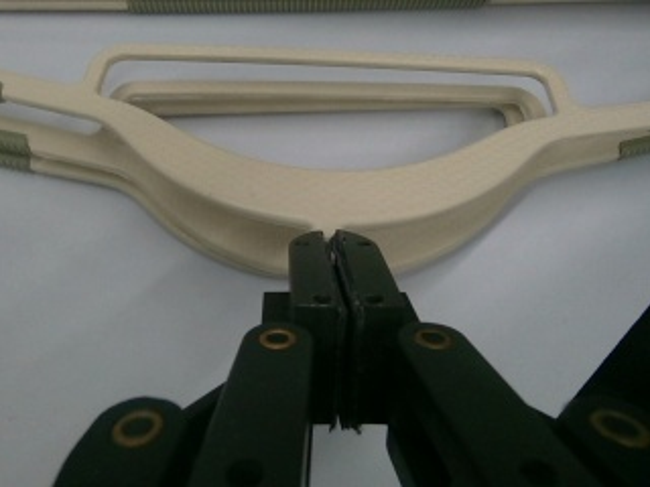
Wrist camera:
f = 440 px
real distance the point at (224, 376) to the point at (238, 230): 4 cm
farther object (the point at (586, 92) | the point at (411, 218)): the point at (586, 92)
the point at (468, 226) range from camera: 15 cm
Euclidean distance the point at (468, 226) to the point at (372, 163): 4 cm
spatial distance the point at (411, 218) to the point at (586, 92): 12 cm
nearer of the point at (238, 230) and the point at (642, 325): the point at (238, 230)
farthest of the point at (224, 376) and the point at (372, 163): the point at (372, 163)
